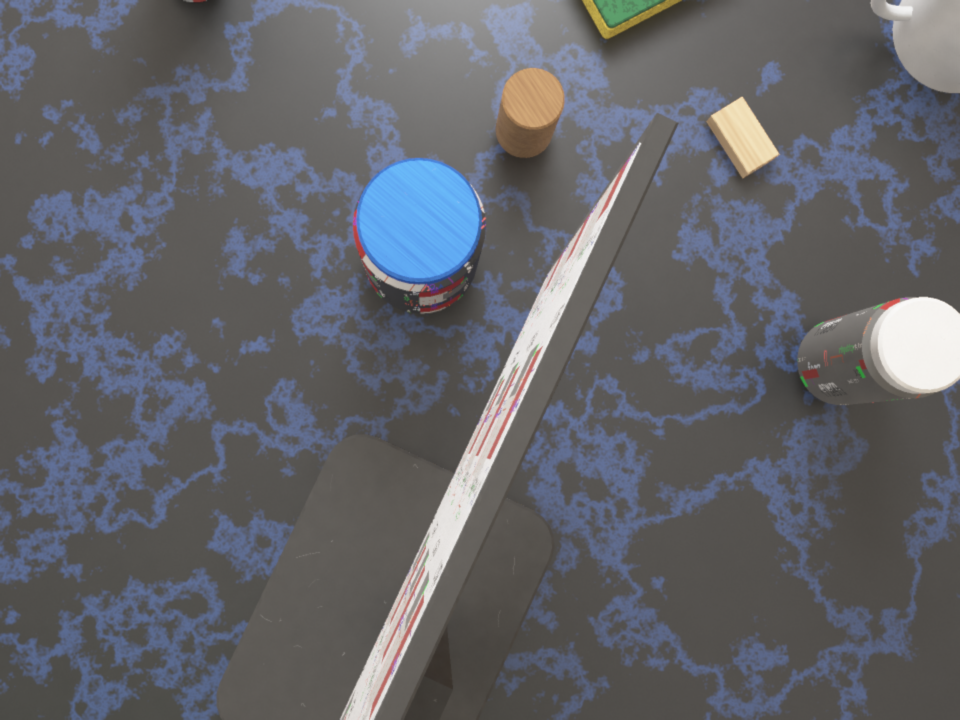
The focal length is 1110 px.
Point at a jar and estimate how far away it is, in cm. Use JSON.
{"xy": [419, 234], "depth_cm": 64.9}
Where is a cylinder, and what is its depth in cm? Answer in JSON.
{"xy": [529, 112], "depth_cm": 72.3}
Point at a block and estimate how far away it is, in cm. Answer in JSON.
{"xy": [742, 137], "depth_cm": 78.8}
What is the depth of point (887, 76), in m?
0.813
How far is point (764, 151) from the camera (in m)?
0.788
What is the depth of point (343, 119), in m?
0.792
